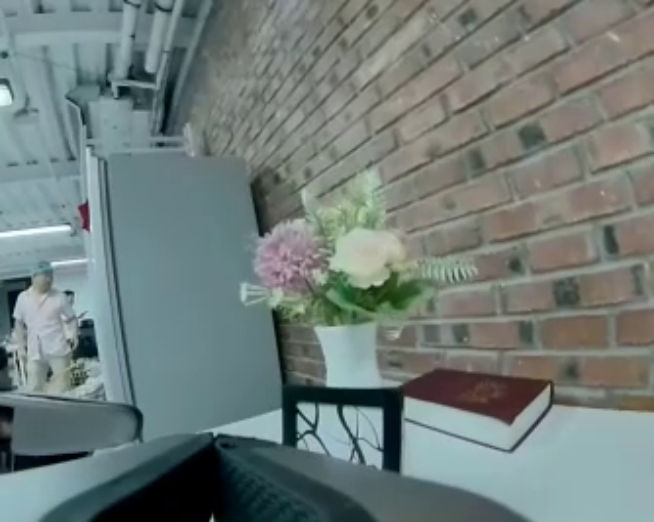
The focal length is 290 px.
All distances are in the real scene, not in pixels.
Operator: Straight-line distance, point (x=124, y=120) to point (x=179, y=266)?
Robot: I'd say 1909 millimeters.
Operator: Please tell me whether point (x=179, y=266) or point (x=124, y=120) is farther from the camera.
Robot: Point (x=124, y=120) is further away.
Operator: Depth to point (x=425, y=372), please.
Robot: 639 millimeters or so.
